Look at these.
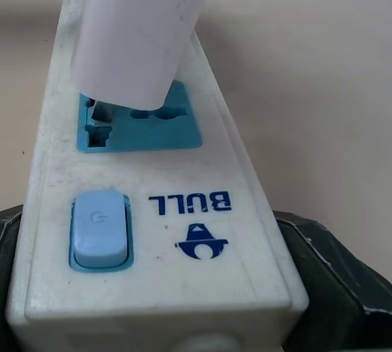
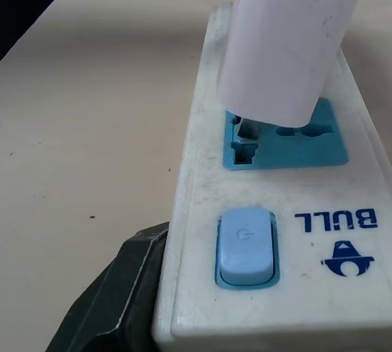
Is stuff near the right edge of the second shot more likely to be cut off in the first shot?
no
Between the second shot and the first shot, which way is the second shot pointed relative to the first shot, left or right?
left
